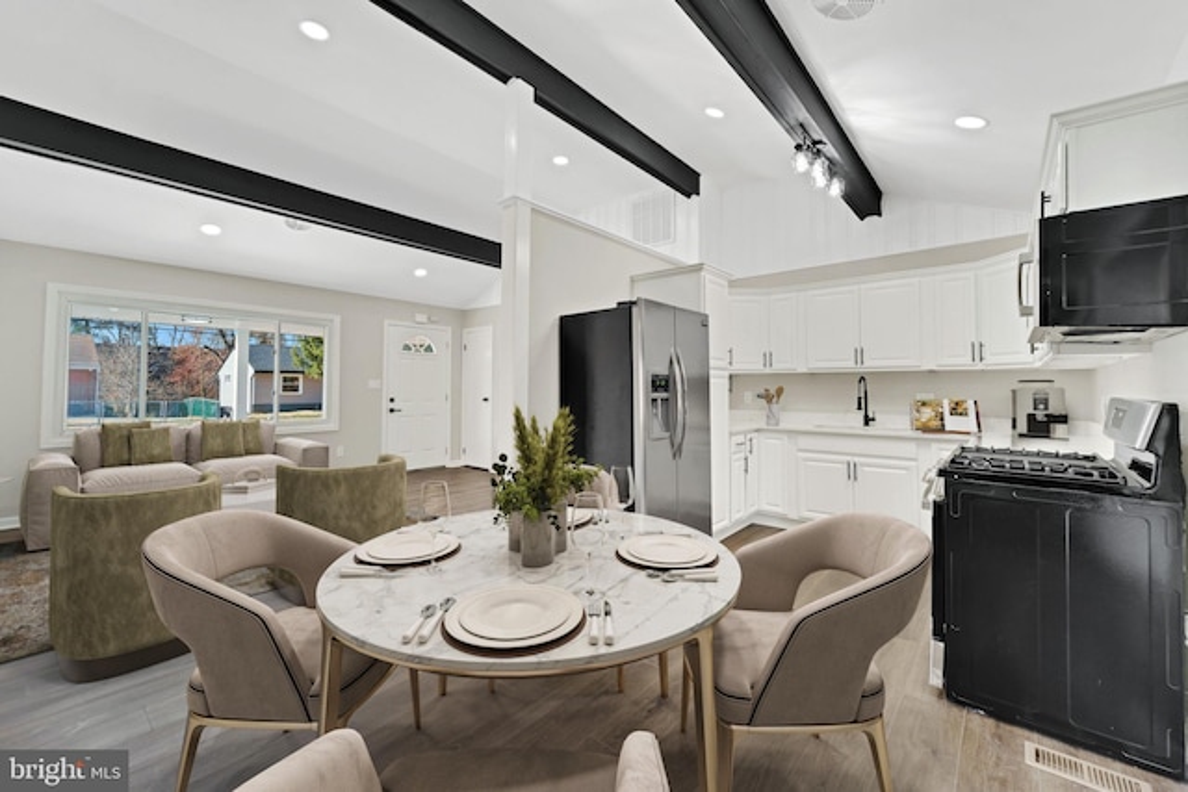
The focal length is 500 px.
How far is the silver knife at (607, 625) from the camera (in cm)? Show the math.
Edges: (606, 599), (608, 646)
Actual size across the line of sight ≈ 9.8 cm
Size in the image = sqrt((608 - 606)^2 + (646 - 599)^2) = 47 px
Depth = focal length * actual size / size in the image = 500 * 9.8 / 47 = 104.3 cm
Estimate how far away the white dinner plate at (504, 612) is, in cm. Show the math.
Edges: (441, 624), (584, 610)
Actual size across the line of sight ≈ 30.6 cm
Size in the image = sqrt((584 - 441)^2 + (624 - 610)^2) = 144 px
Depth = focal length * actual size / size in the image = 500 * 30.6 / 144 = 106.2 cm
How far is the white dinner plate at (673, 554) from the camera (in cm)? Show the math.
Edges: (616, 551), (718, 551)
Actual size across the line of sight ≈ 30.1 cm
Size in the image = 718 - 616 = 102 px
Depth = focal length * actual size / size in the image = 500 * 30.1 / 102 = 147.5 cm
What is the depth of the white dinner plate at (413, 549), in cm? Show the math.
Edges: (353, 551), (460, 543)
Actual size across the line of sight ≈ 32.1 cm
Size in the image = sqrt((460 - 353)^2 + (551 - 543)^2) = 107 px
Depth = focal length * actual size / size in the image = 500 * 32.1 / 107 = 150.0 cm
